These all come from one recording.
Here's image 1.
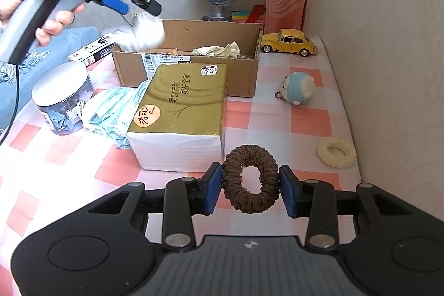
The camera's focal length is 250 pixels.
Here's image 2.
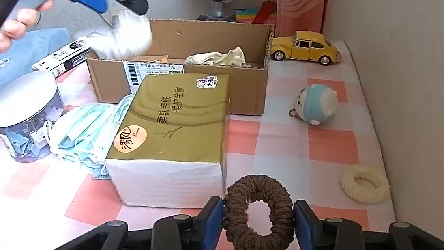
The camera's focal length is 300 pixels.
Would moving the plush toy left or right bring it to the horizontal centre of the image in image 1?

left

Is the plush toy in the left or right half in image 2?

right

